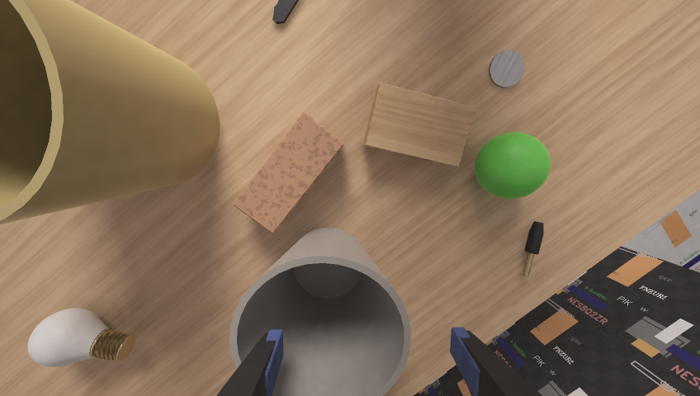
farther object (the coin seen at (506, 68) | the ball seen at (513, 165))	The coin
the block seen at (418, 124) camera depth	166 mm
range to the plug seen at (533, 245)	196 mm
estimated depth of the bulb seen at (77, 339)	175 mm
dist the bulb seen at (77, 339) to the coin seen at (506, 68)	314 mm
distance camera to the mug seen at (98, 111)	90 mm
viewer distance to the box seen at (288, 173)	160 mm
